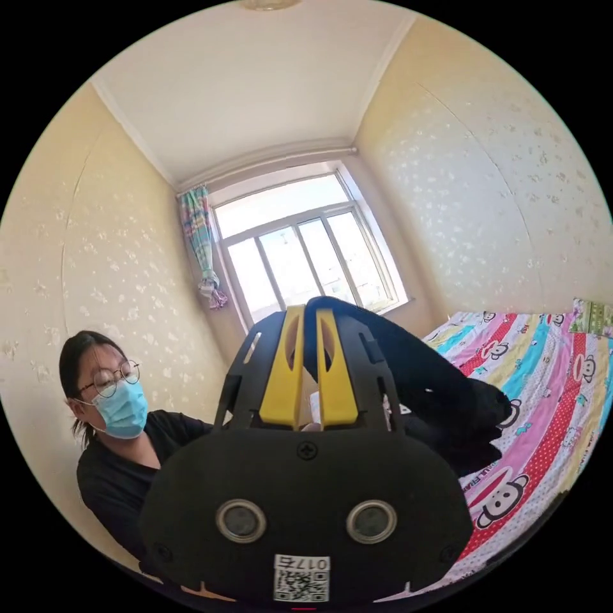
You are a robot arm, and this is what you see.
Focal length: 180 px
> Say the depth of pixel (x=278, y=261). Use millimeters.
1866
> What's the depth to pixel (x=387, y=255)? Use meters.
1.851
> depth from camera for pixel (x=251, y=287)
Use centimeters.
183.3
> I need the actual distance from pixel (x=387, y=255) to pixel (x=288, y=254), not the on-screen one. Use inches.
43.7
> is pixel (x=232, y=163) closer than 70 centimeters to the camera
No
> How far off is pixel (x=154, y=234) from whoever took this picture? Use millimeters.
997
